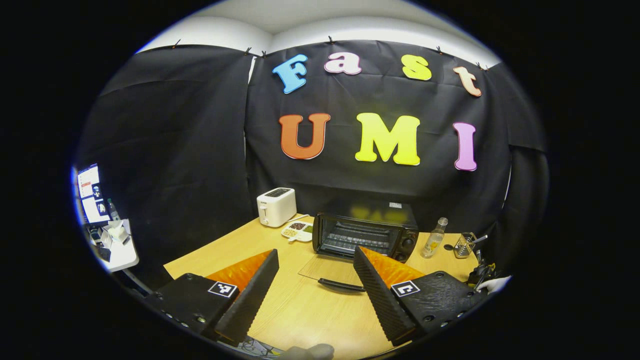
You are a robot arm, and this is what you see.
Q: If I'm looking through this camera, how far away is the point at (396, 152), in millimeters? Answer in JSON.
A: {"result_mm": 750}
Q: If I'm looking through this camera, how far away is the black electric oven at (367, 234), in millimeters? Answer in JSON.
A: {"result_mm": 601}
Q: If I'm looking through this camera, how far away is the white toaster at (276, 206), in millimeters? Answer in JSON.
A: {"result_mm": 700}
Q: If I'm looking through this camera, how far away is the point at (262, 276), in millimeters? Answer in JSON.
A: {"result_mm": 97}
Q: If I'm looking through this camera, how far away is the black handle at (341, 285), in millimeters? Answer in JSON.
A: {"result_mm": 359}
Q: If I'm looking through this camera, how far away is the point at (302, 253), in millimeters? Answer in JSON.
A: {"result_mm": 557}
